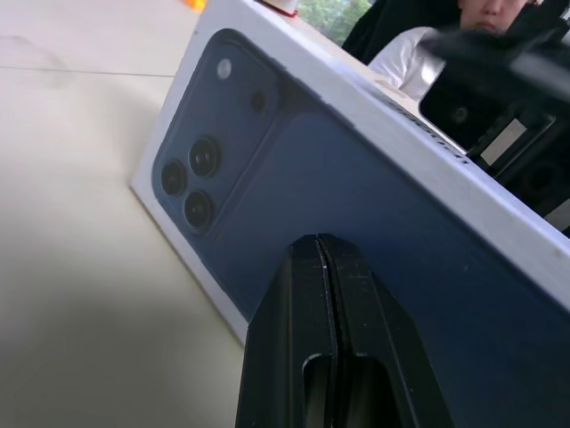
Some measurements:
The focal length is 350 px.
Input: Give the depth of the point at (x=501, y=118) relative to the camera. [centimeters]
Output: Roughly 14.1 centimetres.
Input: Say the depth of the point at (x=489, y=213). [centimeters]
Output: Roughly 7.9 centimetres.
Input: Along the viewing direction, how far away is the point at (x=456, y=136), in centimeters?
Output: Roughly 16.7 centimetres.
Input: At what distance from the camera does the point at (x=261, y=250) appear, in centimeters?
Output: Roughly 11.3 centimetres.
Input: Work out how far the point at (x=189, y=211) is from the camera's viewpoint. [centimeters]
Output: Roughly 13.2 centimetres.
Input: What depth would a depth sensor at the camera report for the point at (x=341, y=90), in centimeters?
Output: Roughly 9.5 centimetres.
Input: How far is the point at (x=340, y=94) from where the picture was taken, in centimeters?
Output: Roughly 9.5 centimetres.
